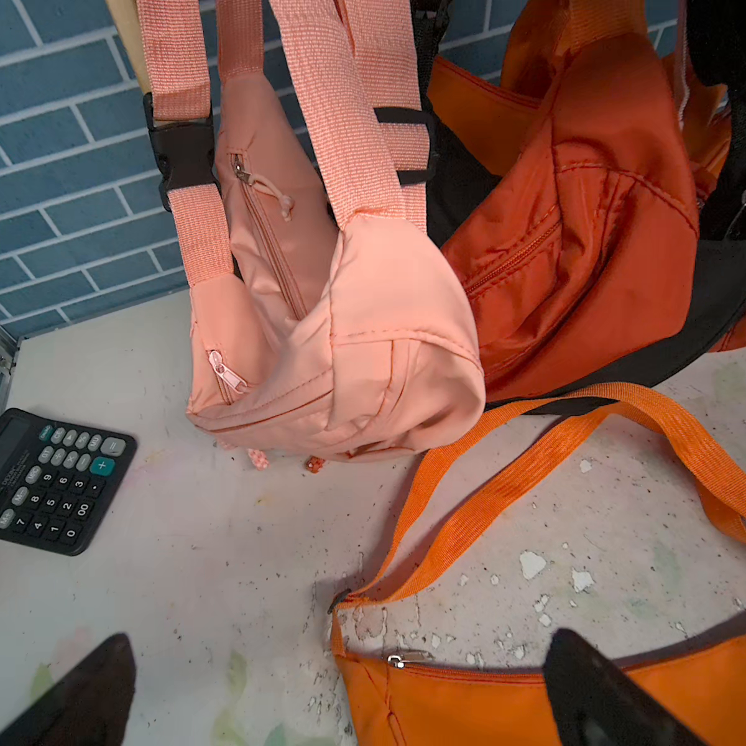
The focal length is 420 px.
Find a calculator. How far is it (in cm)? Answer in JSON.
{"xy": [32, 490], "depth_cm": 40.5}
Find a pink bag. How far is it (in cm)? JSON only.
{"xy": [334, 343], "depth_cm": 18.4}
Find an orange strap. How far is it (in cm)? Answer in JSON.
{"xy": [736, 506], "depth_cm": 29.7}
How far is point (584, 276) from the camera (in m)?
0.234
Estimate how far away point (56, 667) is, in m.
0.325
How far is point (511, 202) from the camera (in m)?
0.225
